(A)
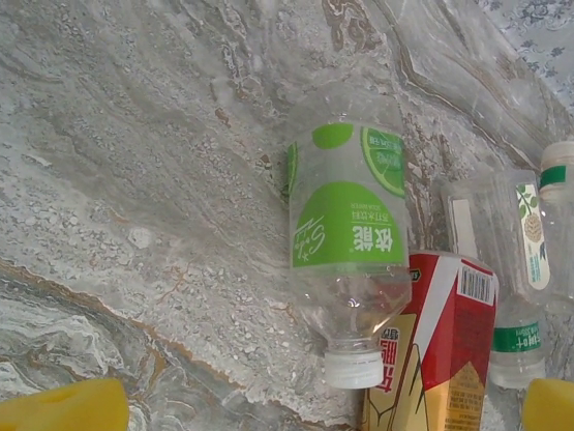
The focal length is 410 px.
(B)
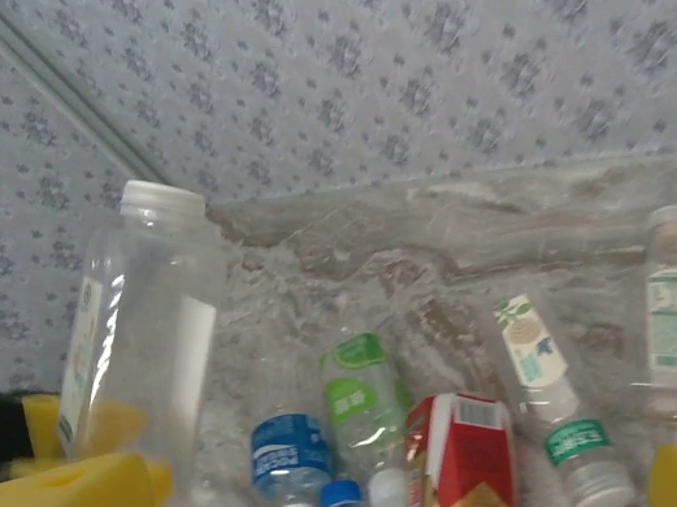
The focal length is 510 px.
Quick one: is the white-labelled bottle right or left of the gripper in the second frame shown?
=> right
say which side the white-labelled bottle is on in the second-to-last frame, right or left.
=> right
